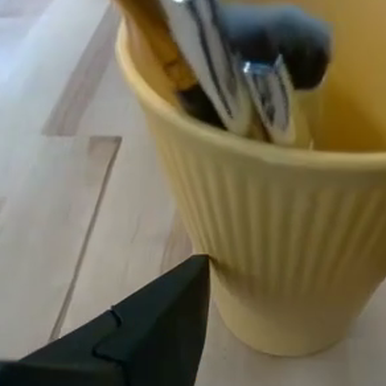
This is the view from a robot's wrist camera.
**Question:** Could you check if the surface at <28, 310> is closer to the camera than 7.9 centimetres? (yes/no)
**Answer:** No

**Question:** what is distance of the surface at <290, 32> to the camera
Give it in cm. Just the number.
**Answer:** 8.7

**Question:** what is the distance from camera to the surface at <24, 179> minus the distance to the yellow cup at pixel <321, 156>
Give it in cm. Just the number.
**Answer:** 15.4

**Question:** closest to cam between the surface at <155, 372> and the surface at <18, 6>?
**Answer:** surface at <155, 372>

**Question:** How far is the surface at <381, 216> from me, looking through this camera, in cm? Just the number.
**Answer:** 7.3

